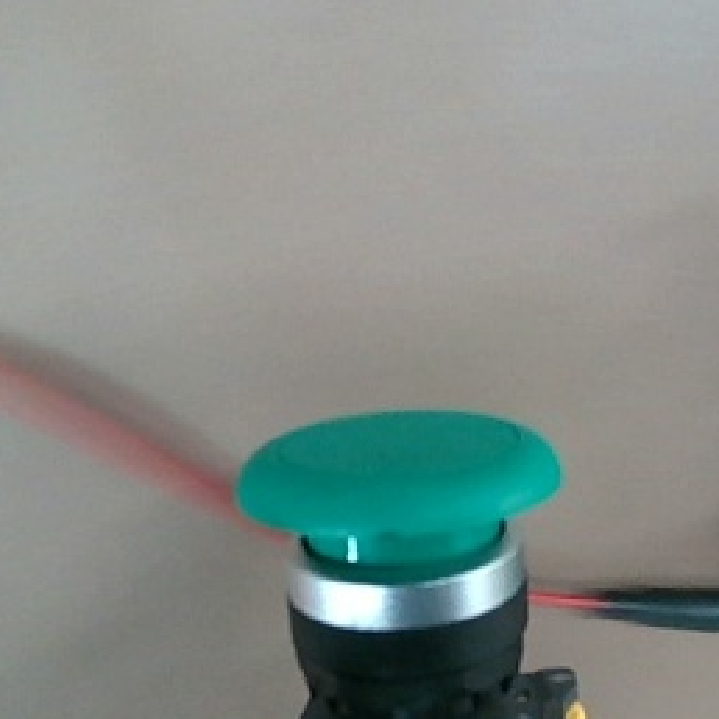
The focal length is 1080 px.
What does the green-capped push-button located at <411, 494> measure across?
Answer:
4 cm
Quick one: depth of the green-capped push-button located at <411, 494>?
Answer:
13 cm
